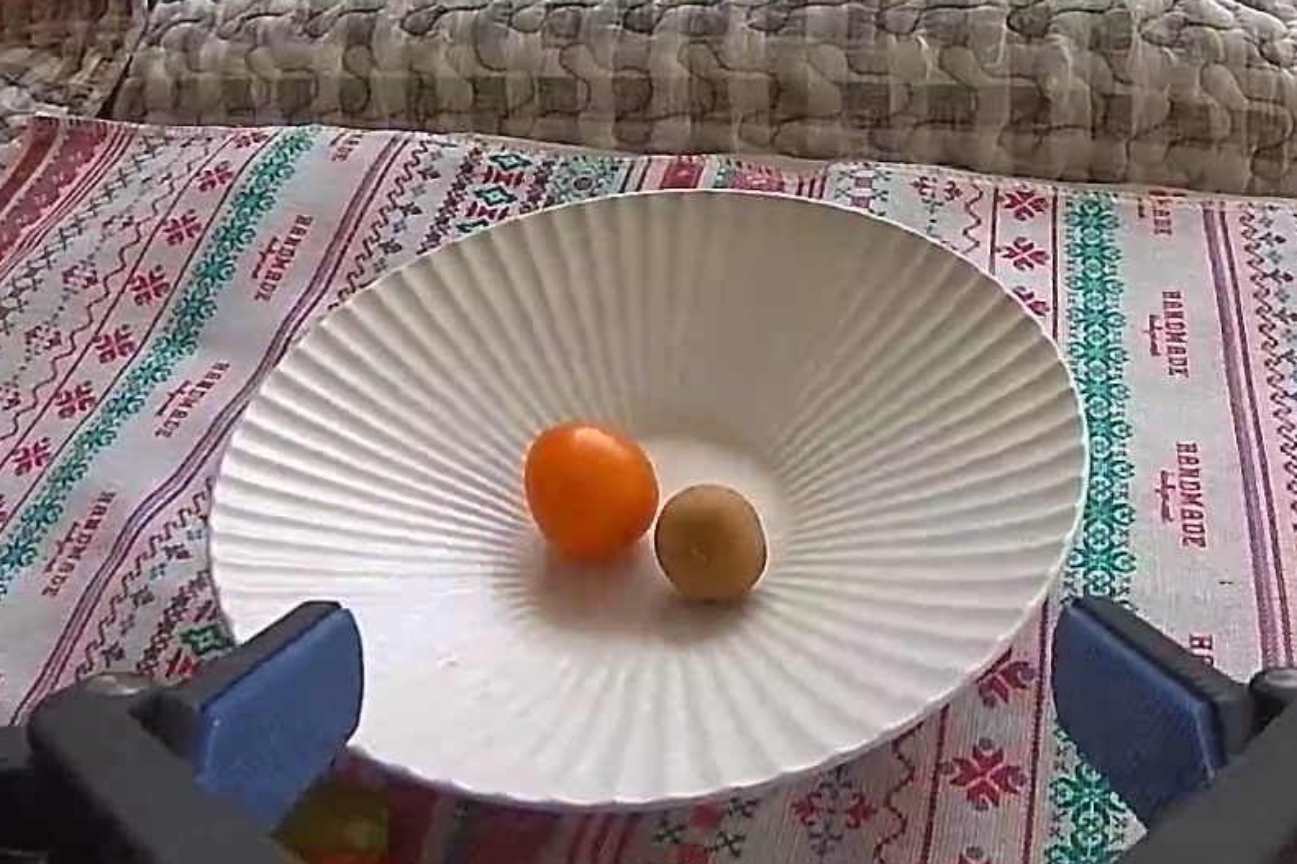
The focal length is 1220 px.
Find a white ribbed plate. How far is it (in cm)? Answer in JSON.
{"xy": [820, 361], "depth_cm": 33.2}
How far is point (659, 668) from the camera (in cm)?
26.2
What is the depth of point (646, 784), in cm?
21.0
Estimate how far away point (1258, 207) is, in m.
0.395
